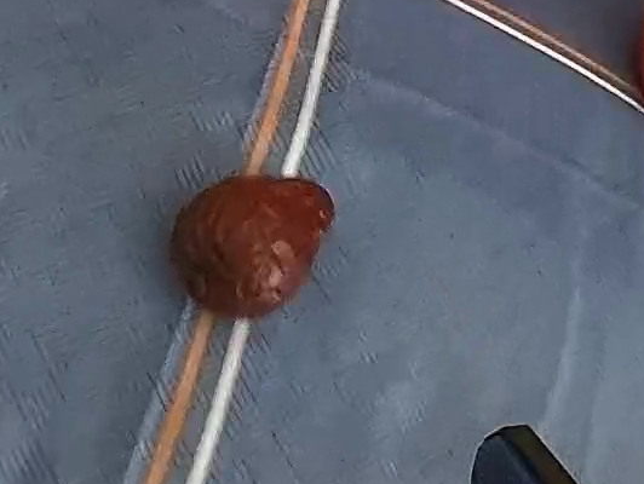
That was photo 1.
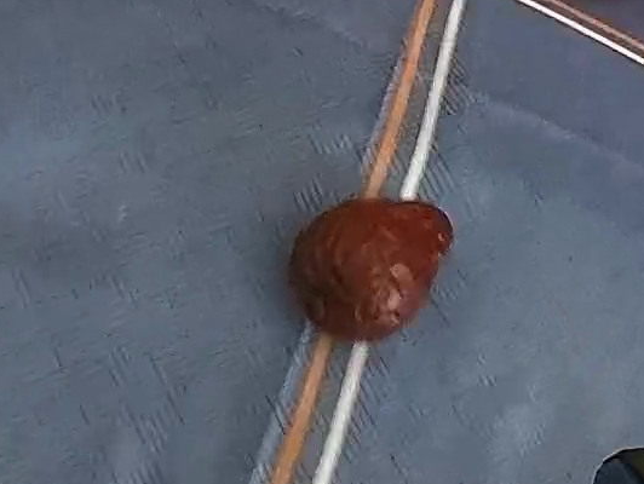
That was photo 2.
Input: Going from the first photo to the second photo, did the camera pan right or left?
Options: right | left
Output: left
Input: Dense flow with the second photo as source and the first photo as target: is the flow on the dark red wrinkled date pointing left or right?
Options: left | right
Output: left
